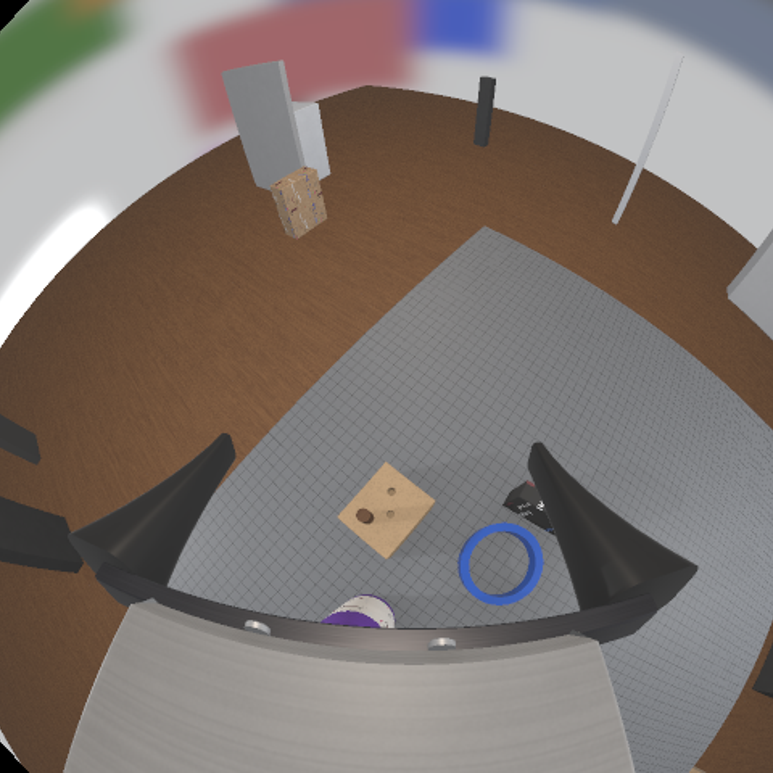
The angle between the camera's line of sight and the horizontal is 63°.
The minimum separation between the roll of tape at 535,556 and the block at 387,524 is 2 inches.
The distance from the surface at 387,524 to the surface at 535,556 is 7 inches.
